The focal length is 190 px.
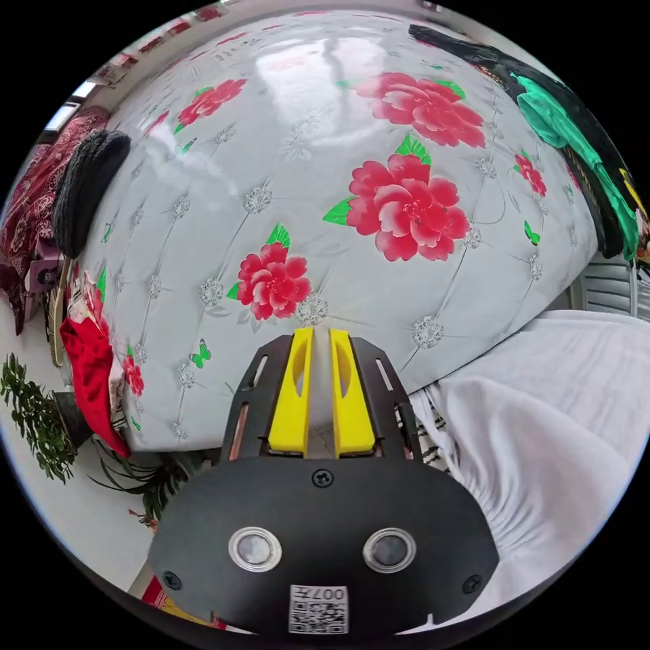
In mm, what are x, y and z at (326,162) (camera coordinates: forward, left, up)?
(119, 0, 135)

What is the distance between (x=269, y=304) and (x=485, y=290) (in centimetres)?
17.6

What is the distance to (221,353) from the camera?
0.143 meters

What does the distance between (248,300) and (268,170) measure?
0.110 m

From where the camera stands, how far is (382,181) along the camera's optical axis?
0.121 metres

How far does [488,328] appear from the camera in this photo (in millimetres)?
124

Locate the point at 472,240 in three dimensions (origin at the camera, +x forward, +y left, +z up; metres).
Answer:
(0.119, -0.121, 0.074)

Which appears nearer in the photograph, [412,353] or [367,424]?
[367,424]

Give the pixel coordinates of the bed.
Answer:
[303, 120]

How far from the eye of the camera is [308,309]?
0.139 metres

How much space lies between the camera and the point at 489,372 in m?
0.127

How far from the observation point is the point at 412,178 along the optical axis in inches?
4.64

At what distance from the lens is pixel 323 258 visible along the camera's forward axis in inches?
5.27

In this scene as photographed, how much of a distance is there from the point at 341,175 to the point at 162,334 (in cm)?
22.0

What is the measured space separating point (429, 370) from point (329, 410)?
0.280 ft

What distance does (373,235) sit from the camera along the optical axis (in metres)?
0.128

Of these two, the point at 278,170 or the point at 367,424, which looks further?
the point at 278,170

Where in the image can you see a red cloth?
(92, 380)
